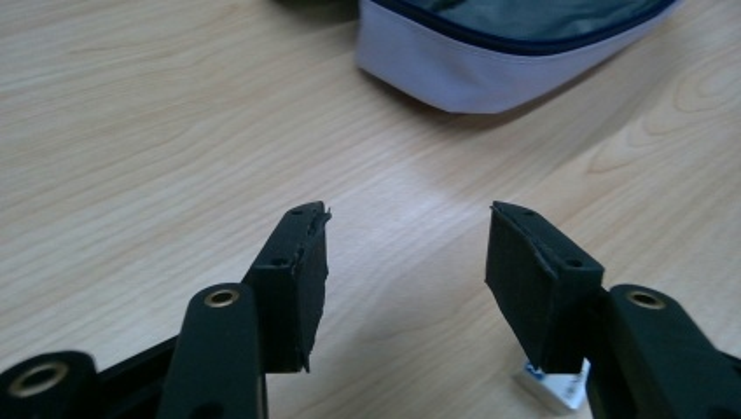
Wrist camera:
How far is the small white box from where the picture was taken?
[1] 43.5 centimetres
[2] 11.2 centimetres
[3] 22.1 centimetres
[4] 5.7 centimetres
2
